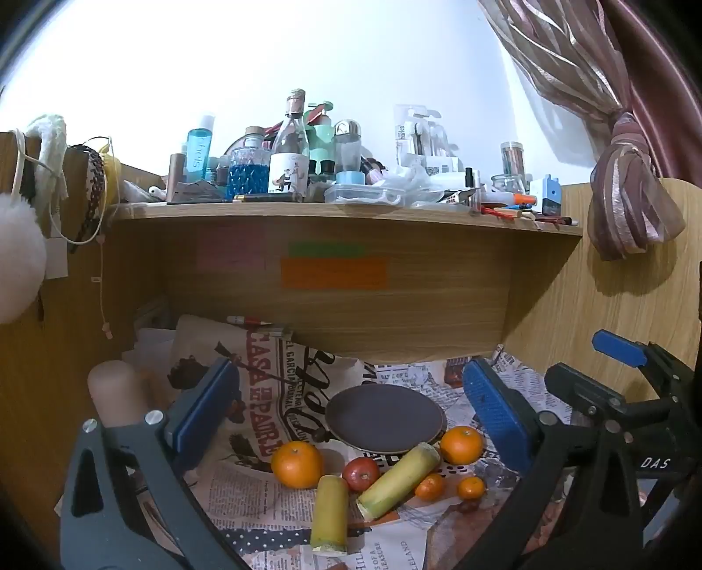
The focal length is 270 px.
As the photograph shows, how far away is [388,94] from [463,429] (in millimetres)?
646

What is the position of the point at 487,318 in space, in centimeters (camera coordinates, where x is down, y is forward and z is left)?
(8.7, 58.3, -32.7)

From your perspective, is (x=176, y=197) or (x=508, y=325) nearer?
(x=176, y=197)

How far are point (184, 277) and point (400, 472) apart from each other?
1.681ft

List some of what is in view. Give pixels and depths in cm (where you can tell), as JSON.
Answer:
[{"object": "curtain", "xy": [632, 193]}, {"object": "dark brown plate", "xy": [385, 415], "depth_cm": 42.4}, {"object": "red apple", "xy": [361, 474], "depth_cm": 26.0}, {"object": "wooden shelf", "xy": [342, 213], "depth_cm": 29.0}]

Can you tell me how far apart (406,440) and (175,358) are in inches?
15.05

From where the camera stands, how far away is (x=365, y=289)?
1.758ft

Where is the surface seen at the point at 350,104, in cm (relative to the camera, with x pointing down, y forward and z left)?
(-37.4, 47.5, 0.1)

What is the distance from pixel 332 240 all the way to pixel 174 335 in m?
0.338

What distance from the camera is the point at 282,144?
30.2cm

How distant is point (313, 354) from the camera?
0.451m

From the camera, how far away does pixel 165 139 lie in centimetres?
42.2

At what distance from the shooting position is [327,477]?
255 millimetres

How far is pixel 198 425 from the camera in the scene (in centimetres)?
6.8

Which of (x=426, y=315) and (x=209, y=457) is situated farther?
(x=426, y=315)

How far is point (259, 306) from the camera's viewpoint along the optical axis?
51.2 centimetres

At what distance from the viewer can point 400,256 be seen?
53.2 centimetres

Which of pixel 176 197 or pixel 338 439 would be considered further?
pixel 338 439
